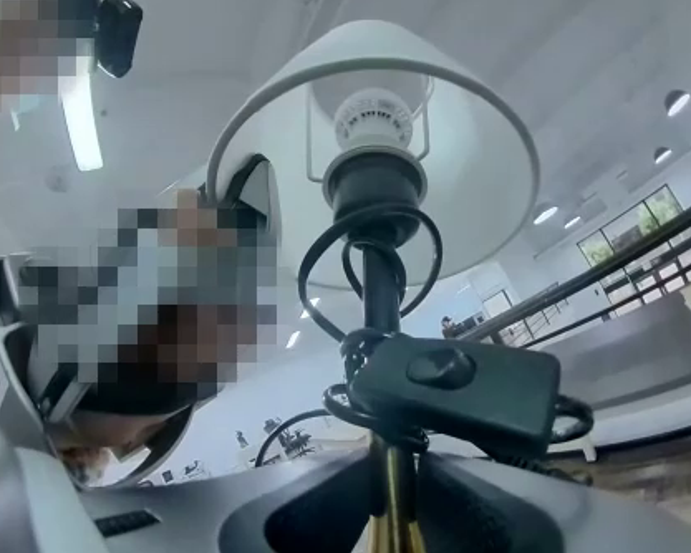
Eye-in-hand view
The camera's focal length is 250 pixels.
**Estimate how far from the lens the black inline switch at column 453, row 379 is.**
79 mm.

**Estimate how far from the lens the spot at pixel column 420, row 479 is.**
80 mm.

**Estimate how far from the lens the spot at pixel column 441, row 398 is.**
77 mm.

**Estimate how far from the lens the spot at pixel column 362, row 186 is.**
143 mm.

